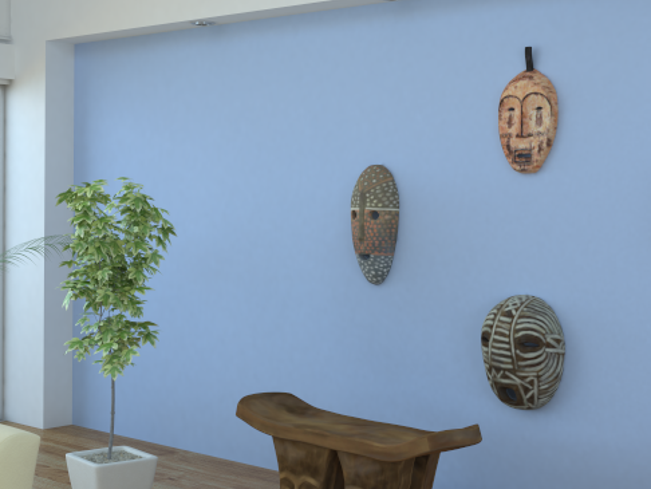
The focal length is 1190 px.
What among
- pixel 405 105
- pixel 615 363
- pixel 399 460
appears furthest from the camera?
pixel 405 105

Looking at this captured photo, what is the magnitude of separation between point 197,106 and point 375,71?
3.89 feet

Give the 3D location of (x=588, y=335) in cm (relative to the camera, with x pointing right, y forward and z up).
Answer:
(102, 466, -35)

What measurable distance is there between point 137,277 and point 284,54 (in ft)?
4.77

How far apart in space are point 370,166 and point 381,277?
50cm

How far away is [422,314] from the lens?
204 inches

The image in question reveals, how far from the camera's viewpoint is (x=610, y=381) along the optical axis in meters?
4.61

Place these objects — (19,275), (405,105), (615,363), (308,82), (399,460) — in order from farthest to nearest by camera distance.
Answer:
1. (19,275)
2. (308,82)
3. (405,105)
4. (615,363)
5. (399,460)

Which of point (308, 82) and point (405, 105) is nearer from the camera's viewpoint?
point (405, 105)

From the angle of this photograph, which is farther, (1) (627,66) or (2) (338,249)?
(2) (338,249)

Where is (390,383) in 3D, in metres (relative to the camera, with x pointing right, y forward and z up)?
(0.29, 5.32, -0.62)

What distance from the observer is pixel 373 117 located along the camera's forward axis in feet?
17.5

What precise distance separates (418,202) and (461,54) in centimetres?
67

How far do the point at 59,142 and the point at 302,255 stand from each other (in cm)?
189

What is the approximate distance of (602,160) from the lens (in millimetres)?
4597

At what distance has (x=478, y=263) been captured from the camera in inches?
196

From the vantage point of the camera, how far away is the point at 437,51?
16.7 feet

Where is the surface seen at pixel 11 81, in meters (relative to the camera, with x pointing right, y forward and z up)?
(-1.84, 6.87, 0.96)

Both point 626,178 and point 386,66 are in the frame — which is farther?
point 386,66

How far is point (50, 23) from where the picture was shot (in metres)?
6.61

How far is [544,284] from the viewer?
188 inches

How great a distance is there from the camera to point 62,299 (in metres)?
6.80

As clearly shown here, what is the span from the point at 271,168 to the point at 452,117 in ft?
3.57
